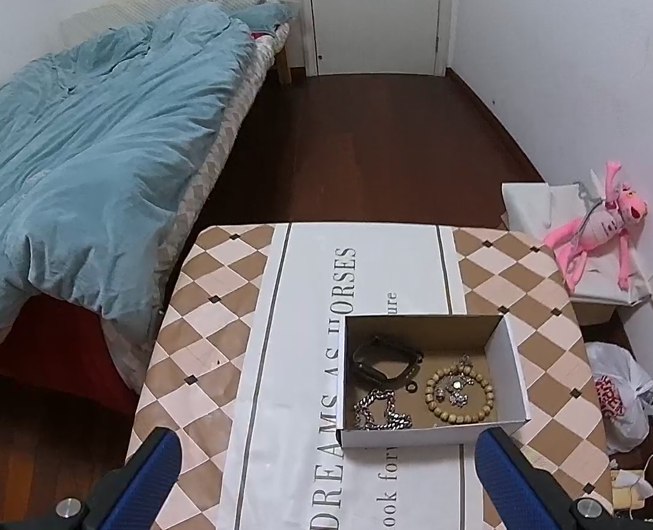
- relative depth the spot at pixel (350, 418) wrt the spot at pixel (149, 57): -84.9 cm.
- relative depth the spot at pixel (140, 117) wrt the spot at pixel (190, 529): 38.3 cm.
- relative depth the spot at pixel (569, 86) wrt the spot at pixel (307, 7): -94.1 cm.
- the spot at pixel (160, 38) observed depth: 139.2 cm.
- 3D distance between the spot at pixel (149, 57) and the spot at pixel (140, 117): 83.8 cm.
